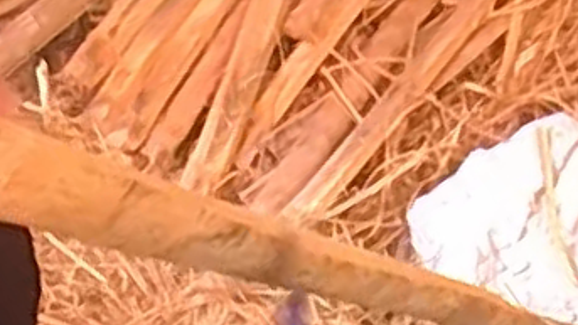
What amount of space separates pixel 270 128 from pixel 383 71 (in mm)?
103

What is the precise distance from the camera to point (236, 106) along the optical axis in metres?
0.80

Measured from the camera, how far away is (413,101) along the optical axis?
0.78 meters

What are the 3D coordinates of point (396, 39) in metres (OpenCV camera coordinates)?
(0.090, -0.103, 0.828)

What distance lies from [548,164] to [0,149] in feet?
1.82

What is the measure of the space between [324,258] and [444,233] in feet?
1.30

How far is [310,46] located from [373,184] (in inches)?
6.18

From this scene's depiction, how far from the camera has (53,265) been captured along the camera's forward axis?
2.491 feet

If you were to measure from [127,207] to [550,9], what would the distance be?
0.67 m

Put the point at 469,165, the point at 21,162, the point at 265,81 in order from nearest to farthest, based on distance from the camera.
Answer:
the point at 21,162 < the point at 469,165 < the point at 265,81

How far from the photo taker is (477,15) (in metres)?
0.83

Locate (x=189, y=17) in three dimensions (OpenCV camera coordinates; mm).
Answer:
(-84, -123, 853)

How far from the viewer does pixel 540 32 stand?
0.84 metres

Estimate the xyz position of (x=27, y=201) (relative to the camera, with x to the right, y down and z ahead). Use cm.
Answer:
(-5.9, 0.9, 22.8)

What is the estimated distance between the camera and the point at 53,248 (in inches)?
30.03

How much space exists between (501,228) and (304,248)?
404mm

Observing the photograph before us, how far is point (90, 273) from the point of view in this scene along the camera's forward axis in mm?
762

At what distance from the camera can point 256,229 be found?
11.30 inches

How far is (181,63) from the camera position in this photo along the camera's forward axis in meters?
0.83

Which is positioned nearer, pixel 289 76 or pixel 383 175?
pixel 383 175

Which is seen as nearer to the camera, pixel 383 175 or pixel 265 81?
pixel 383 175

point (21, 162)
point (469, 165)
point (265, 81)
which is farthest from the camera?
point (265, 81)
